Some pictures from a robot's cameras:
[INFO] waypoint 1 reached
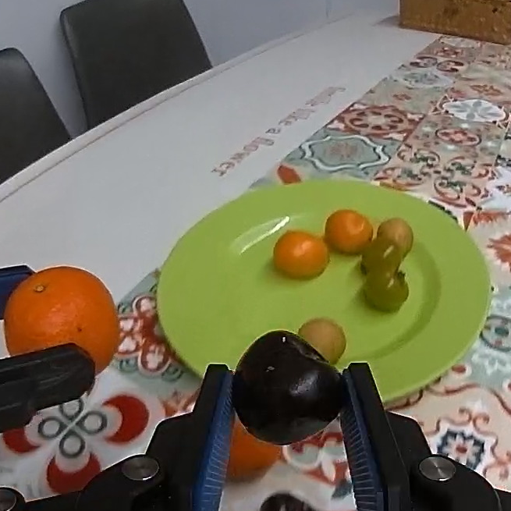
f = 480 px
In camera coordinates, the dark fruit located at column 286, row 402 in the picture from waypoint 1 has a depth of 10.5cm.
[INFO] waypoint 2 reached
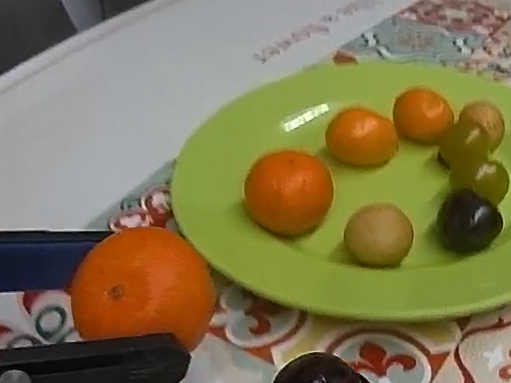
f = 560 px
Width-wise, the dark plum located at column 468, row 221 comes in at 2.6cm.
